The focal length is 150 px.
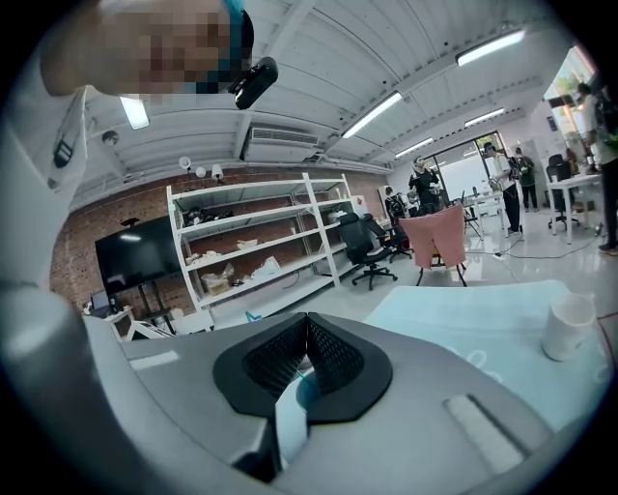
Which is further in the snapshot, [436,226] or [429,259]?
[429,259]

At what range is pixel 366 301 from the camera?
165.7 centimetres

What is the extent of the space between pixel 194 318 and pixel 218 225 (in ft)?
4.548

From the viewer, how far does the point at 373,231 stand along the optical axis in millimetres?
2806

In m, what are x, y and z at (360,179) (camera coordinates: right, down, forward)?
(1.642, -2.096, 4.269)

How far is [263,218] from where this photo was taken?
83.26 inches

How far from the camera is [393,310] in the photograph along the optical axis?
43.0 centimetres

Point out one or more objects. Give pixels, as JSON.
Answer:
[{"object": "white paper cup", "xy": [569, 326]}]

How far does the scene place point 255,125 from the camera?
6.055 ft

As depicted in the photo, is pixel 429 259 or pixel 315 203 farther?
pixel 315 203

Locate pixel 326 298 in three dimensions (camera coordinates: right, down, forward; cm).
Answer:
(26.3, 78.0, 206.6)

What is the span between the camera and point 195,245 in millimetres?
1852

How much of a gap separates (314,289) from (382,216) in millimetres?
3898

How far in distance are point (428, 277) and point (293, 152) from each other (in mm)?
2990

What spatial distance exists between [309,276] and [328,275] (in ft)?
1.217

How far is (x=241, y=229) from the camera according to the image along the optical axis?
7.415ft

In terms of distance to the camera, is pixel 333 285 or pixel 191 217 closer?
pixel 191 217

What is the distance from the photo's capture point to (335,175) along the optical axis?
3656mm
